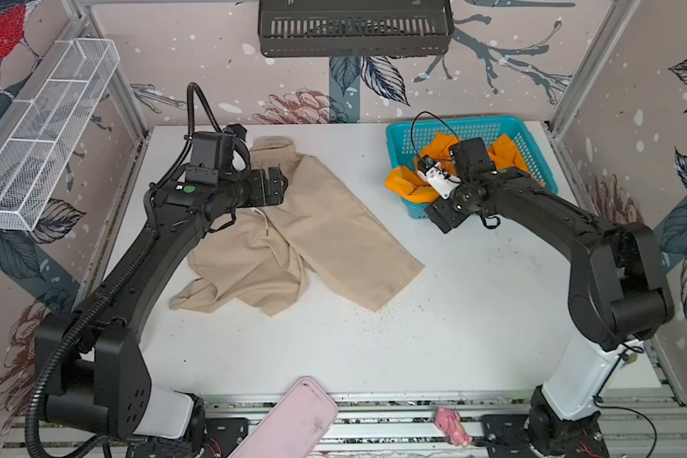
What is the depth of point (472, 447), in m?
0.735
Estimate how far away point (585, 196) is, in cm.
113.2
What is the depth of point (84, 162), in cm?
100.5
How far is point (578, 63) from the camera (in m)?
1.106
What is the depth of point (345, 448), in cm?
74.4
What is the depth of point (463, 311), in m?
0.891
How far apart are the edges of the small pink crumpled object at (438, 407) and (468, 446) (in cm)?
7.0
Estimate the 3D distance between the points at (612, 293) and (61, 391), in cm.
59.1
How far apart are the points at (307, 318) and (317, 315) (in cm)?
2.1
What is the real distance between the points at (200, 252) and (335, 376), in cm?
38.8
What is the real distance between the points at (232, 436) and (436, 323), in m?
0.430
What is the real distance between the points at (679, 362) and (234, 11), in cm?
117.7
